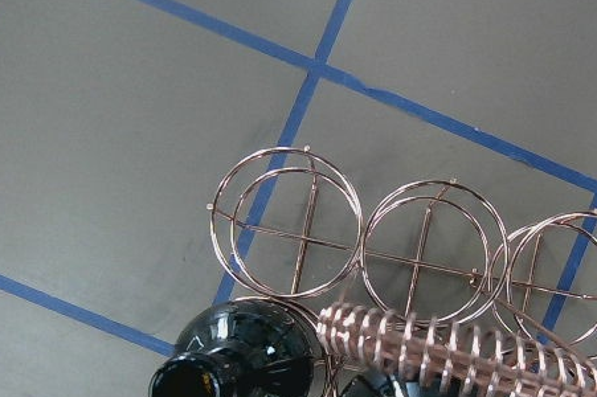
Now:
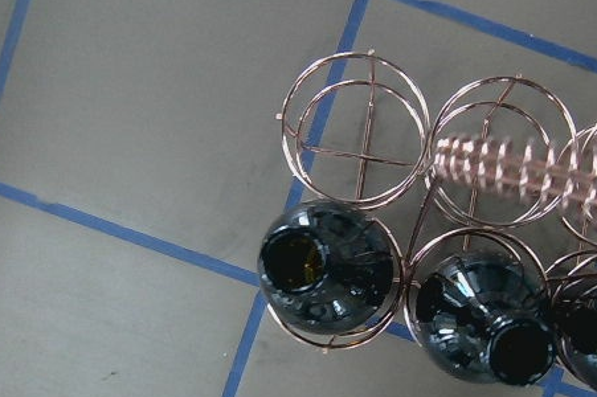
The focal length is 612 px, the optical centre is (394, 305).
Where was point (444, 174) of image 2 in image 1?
[324, 343]
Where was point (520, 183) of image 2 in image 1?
[400, 359]
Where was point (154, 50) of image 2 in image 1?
[95, 120]
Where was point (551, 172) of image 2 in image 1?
[430, 351]
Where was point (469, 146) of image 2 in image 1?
[350, 319]
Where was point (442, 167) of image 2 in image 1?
[323, 337]
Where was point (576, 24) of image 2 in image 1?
[520, 122]
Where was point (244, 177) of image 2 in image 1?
[180, 252]
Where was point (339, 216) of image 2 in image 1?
[259, 320]
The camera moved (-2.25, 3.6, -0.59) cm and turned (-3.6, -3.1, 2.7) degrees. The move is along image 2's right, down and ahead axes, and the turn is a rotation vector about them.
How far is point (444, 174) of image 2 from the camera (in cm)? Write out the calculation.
In image 1: (324, 343)
Lens distortion: small
Corrected for the turn = (324, 343) rotated by (3.6, 3.1, -2.7) degrees = (358, 307)
Disparity in y = 307 - 174 = 133 px
Pixels from centre = 307 - 305 = 2 px
Depth = (focal length * move down - pixels from centre * move ahead) / disparity = (612 * 3.6 - 2 * (-0.59)) / 133 = (2203.2 - (-1.18)) / 133 = 2204.38 / 133 = 16.6 cm
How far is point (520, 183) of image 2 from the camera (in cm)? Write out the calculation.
In image 1: (400, 359)
Lens distortion: small
Corrected for the turn = (400, 359) rotated by (3.6, 3.1, -2.7) degrees = (435, 319)
Disparity in y = 319 - 183 = 136 px
Pixels from centre = 319 - 305 = 14 px
Depth = (focal length * move down - pixels from centre * move ahead) / disparity = (612 * 3.6 - 14 * (-0.59)) / 136 = (2203.2 - (-8.26)) / 136 = 2211.46 / 136 = 16.3 cm
